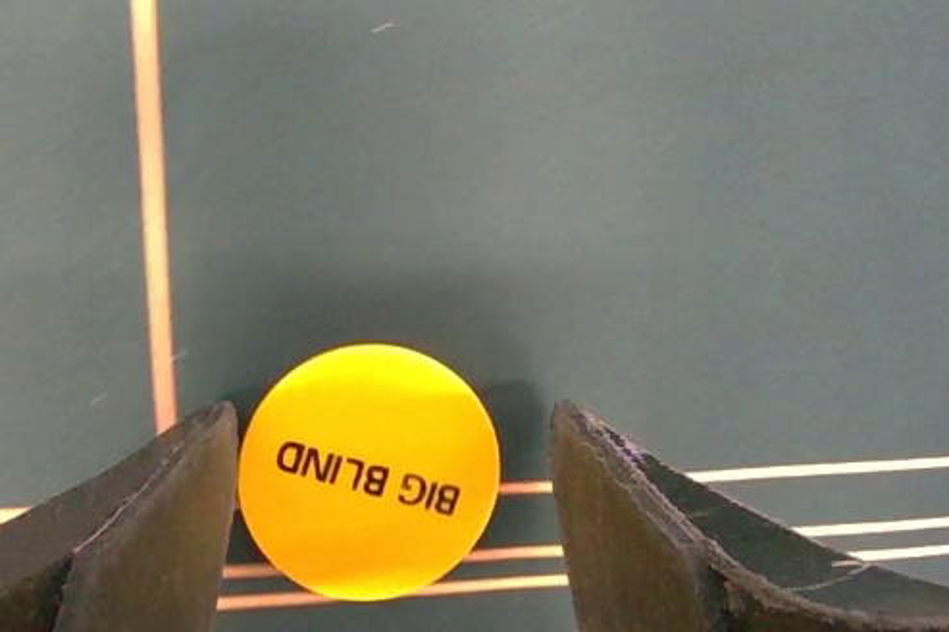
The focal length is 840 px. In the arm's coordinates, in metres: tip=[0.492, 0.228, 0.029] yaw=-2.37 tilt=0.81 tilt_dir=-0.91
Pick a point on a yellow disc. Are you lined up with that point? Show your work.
Yellow disc: at (370, 442)
Going straight down, the gripper lands at: (389, 467)
Offset right in the picture ≈ -0.004 m
Offset up in the picture ≈ 0.005 m
Picture right, in the arm's axes = (cos(yaw), sin(yaw)) = (cos(-2.37), sin(-2.37)) = (-0.717, -0.697)
Picture up, in the arm's axes = (-sin(yaw), cos(yaw)) = (0.697, -0.717)
Move = offset right × picture right + offset up × picture up = -0.004 × (-0.717, -0.697) + 0.005 × (0.697, -0.717) = (0.006, -0.001) m
Goal = tip + move = (0.492, 0.228) + (0.006, -0.001) = (0.498, 0.227) m
Length of the move = √(0.006² + (-0.001)²) = 0.006 m
Lined up (within 0.02 m)? 0.006 < 0.02, so yes
